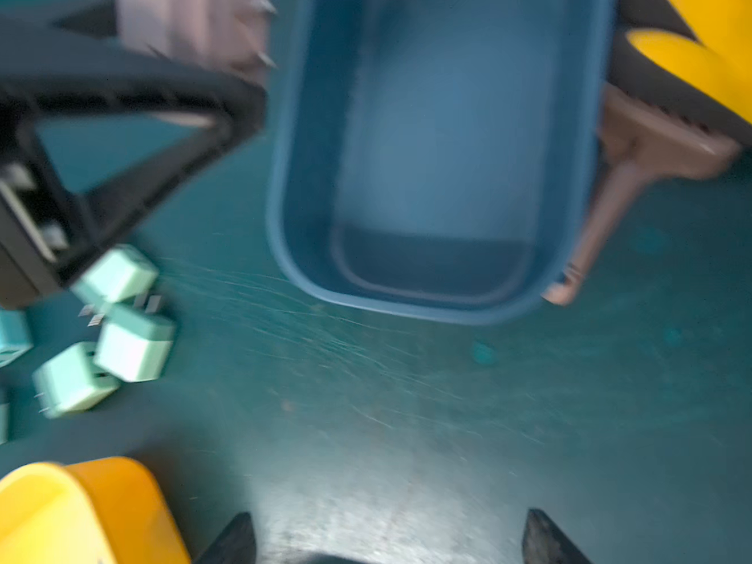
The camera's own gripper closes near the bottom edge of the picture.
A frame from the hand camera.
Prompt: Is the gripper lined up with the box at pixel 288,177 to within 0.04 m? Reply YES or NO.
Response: NO

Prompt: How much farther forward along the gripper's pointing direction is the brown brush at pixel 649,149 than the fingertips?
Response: 18.7 cm forward.

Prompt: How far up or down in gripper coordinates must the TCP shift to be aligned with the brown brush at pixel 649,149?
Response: The gripper should go 7.4 cm up.

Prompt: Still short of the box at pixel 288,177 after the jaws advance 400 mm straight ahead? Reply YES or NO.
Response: NO

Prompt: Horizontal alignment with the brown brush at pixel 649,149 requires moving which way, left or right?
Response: Should be right.

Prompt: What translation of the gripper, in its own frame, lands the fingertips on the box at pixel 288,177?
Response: Move the gripper 5.5 cm left, 6.0 cm up and 17.5 cm forward.

